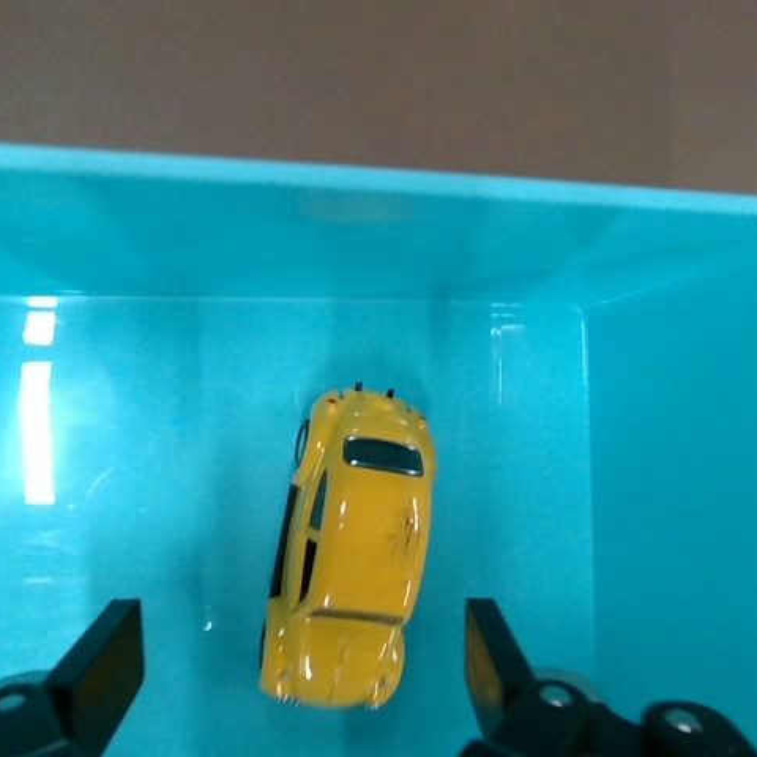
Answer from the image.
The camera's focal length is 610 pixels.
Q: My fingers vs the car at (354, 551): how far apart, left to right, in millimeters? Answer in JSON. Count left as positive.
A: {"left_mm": -14}
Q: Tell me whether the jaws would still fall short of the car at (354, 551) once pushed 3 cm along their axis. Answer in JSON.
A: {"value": false}
